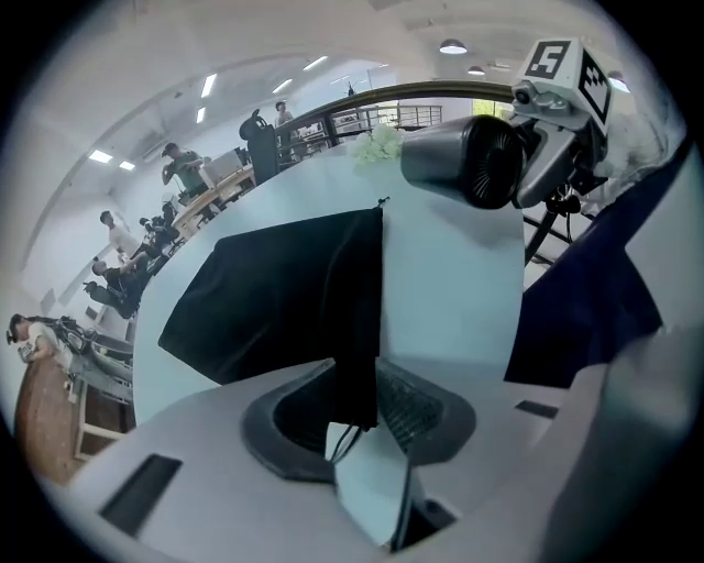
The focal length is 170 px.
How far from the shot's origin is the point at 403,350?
120mm

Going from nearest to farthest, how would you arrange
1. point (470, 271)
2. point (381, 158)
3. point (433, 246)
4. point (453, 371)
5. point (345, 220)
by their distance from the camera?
1. point (453, 371)
2. point (470, 271)
3. point (433, 246)
4. point (345, 220)
5. point (381, 158)

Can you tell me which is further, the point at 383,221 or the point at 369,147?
the point at 369,147

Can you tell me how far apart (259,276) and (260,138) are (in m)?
1.282

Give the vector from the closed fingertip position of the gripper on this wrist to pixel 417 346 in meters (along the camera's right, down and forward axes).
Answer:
(0.042, -0.001, 0.009)

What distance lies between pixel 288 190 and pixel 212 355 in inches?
16.89

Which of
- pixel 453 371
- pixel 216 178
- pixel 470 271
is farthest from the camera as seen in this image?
pixel 216 178

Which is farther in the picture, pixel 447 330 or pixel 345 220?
pixel 345 220

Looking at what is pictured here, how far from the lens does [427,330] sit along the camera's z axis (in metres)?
0.125

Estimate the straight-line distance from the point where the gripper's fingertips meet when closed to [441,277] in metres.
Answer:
0.105

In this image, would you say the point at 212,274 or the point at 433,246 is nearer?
the point at 433,246

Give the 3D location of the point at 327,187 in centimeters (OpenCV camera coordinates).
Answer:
(-5.9, -21.6, 35.3)

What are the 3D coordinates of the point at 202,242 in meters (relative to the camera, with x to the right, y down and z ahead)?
(-0.424, -0.107, 0.369)

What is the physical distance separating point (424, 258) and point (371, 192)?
18.9 centimetres

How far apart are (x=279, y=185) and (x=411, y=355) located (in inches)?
23.32

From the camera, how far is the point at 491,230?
6.83 inches

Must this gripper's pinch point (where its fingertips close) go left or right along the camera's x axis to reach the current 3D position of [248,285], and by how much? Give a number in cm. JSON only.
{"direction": "left", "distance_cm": 14.3}

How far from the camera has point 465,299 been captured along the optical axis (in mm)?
132

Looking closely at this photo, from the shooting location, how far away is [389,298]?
150 mm

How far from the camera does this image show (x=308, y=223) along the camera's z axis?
9.46 inches

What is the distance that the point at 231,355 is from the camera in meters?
0.138

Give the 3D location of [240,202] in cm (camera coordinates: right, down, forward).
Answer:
(-39.6, -27.3, 48.9)

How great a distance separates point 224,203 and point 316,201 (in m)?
1.353

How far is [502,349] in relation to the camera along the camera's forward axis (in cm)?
9.9

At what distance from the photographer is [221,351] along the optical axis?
0.467 ft

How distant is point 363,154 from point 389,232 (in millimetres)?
351
